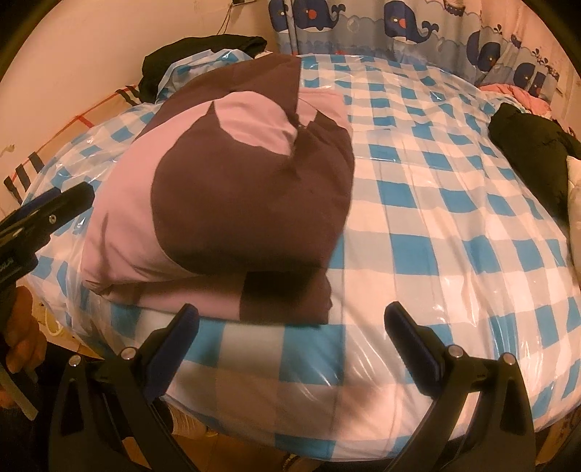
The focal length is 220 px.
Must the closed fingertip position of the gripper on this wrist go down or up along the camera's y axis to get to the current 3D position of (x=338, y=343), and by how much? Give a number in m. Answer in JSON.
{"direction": "down", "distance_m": 0.058}

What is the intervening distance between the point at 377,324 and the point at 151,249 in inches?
8.19

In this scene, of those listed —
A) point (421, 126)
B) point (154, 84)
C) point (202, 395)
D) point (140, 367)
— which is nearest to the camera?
point (140, 367)

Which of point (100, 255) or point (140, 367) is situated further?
point (100, 255)

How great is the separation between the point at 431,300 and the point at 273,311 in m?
0.174

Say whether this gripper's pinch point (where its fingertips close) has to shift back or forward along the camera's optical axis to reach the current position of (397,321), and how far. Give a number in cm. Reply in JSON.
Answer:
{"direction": "back", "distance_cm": 4.0}

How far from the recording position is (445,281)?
0.709 ft

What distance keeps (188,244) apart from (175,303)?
0.368ft

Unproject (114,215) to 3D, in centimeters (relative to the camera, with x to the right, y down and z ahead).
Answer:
(-14.0, -2.3, 13.5)

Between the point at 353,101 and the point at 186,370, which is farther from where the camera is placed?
the point at 353,101

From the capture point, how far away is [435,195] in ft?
0.999

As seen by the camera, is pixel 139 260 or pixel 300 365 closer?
pixel 139 260

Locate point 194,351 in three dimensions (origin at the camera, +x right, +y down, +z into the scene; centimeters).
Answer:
(-10.0, 11.1, 19.4)

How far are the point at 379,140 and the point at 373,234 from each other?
0.879 ft

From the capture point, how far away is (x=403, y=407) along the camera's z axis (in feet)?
0.486

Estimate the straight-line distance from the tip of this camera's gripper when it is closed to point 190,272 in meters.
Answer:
0.071

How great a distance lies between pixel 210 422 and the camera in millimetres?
164

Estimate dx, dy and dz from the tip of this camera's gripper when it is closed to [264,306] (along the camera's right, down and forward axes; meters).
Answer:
(-0.024, 0.016, 0.052)

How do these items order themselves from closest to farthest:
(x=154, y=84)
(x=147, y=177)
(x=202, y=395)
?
(x=147, y=177), (x=202, y=395), (x=154, y=84)

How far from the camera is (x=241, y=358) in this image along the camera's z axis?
0.190m

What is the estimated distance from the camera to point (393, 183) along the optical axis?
0.326 metres

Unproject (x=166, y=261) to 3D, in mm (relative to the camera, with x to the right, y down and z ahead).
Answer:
(-82, 12, 129)

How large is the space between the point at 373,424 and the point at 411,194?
31.9 cm

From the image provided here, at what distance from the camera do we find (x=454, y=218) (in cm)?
27.2

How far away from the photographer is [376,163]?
1.194 ft

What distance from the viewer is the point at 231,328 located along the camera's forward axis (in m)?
0.204

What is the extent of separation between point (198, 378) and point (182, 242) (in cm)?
15.2
